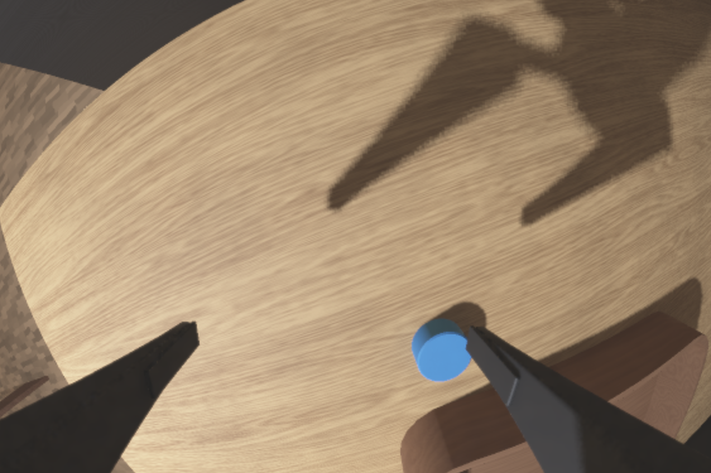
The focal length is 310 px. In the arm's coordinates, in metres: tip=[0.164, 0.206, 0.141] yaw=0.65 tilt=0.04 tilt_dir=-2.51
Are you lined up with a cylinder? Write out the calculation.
Cylinder: pixel (440, 350)
Where the gripper would land: (338, 282)
Error right in the image ≈ 0.062 m
Error up in the image ≈ -0.034 m
Image right, in the arm's axes = (cos(yaw), sin(yaw)) = (cos(0.65), sin(0.65)) = (0.796, 0.605)
Image up, in the arm's axes = (-sin(yaw), cos(yaw)) = (-0.605, 0.796)
Move = error right × image right + error up × image up = 0.062 × (0.796, 0.605) + (-0.034) × (-0.605, 0.796) = (0.070, 0.010) m
Goal = tip + move = (0.164, 0.206) + (0.070, 0.010) = (0.234, 0.216) m
Length of the move = √(0.070² + 0.010²) = 0.071 m
Lined up (within 0.02 m)? 0.071 ≥ 0.02, so no
